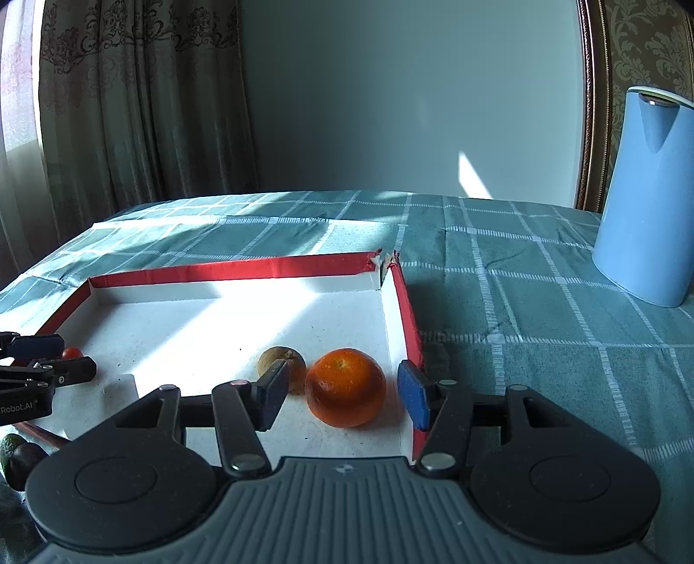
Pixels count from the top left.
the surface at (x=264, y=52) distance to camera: 100.4 cm
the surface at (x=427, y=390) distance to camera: 9.6 cm
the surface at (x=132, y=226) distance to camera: 52.0 cm
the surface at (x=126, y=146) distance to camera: 75.2 cm
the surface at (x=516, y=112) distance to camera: 74.0 cm
